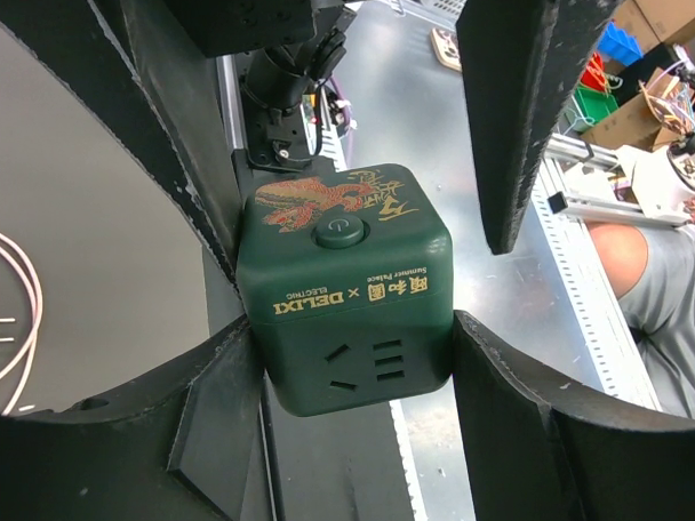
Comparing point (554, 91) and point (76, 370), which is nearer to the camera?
point (554, 91)

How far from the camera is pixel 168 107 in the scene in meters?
0.096

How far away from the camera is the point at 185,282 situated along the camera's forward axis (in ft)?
1.199

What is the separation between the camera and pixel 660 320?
84.8 cm

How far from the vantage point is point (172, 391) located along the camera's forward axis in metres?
0.083

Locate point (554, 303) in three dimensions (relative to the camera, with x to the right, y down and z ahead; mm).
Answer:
(285, 59, 606)

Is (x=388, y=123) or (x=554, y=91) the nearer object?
(x=554, y=91)

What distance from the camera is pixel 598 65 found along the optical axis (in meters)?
2.883

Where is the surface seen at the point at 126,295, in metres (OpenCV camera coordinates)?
(-0.167, 0.026, 0.338)

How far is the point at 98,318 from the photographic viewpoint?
12.67 inches

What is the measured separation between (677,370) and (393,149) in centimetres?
72.2

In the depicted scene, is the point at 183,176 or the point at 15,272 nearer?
the point at 183,176

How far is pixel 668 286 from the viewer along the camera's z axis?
2.635 ft

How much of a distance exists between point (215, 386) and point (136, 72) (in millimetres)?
66

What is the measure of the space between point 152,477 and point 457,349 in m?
0.089

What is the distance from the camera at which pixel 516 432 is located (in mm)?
81

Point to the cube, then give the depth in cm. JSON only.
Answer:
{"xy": [343, 287], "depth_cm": 11.2}

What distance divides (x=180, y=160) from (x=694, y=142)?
38.90 inches
